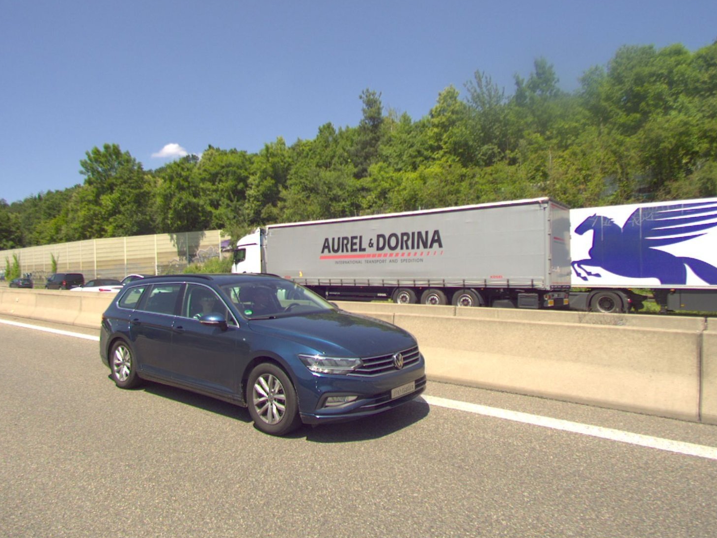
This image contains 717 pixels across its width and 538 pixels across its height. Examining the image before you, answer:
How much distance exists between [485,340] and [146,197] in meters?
64.3

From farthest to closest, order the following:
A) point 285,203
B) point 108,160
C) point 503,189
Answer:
1. point 108,160
2. point 285,203
3. point 503,189

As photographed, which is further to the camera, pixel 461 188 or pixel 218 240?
pixel 218 240

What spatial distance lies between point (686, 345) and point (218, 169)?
201 ft

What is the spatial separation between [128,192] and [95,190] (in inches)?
442

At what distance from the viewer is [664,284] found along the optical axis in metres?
17.8

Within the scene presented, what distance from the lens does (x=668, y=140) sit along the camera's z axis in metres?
30.4

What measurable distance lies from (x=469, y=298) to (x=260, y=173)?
135 ft

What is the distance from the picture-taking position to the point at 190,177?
186 feet

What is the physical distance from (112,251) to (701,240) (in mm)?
56904

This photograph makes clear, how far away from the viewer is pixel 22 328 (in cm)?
1304

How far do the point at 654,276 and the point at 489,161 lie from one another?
2908cm

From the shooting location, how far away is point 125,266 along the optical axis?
56426 millimetres

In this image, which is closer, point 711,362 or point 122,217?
point 711,362

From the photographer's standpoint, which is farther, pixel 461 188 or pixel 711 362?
pixel 461 188

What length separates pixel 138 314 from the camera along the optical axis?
5.82 meters

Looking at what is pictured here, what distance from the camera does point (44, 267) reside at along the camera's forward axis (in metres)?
66.2

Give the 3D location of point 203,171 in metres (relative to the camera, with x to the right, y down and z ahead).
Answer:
(-19.92, -12.14, 61.28)

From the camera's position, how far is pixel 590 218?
15.8m

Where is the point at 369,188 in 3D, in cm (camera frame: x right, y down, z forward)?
(90, -706, 4449)

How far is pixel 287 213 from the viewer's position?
155 ft

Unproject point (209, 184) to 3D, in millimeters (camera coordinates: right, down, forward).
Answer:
(-19175, -10613, 61523)

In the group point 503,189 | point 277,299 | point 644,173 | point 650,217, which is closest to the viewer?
point 277,299
